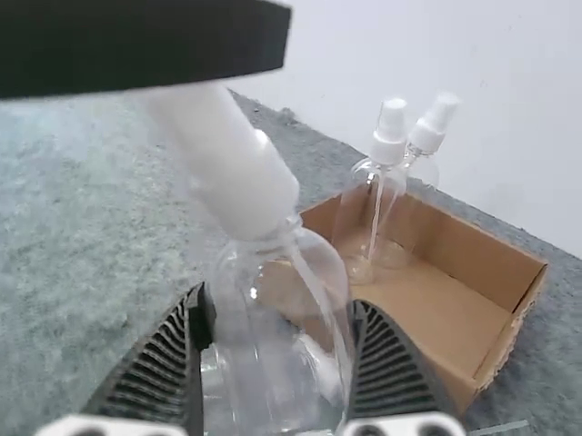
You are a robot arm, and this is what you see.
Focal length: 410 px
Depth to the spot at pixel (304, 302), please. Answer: Depth: 110 millimeters.
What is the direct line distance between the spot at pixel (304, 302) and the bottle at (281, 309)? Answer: Around 6 millimeters, point to point.
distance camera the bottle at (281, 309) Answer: 110 millimeters from the camera.
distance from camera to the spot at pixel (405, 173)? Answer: Roughly 301 millimeters.
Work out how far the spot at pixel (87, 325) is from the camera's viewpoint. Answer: About 257 millimeters from the camera.
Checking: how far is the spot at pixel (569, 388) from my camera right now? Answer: Its depth is about 273 millimeters.
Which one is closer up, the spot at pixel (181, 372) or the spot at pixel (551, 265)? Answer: the spot at pixel (181, 372)
